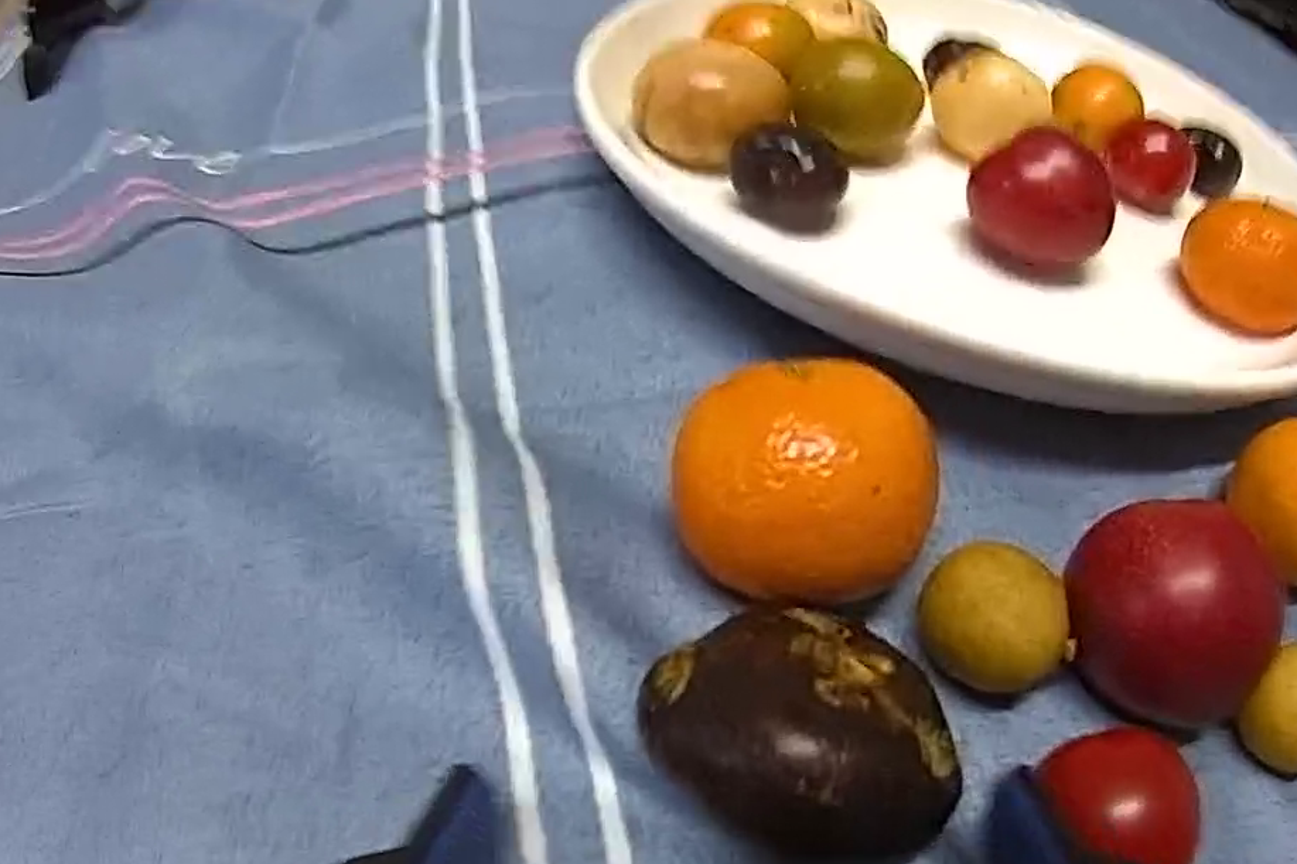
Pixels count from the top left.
Q1. Judging by the image, which way, down or up, should the dark brown fruit @ (806, 734) go to reach the red apple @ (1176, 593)?
A1. up

Q2. Relative position in the image: is the dark brown fruit @ (806, 734) right or left of the red apple?
A2. left

Q3. To reach the orange @ (798, 465), does the red apple need to go left or right, judging by the image?
A3. left

Q4. Is the dark brown fruit @ (806, 734) less broad than 0.7 in?
A4. no

Q5. The orange @ (798, 465) remains still. In the picture, must the dark brown fruit @ (806, 734) travel down or up to get to it?
A5. up

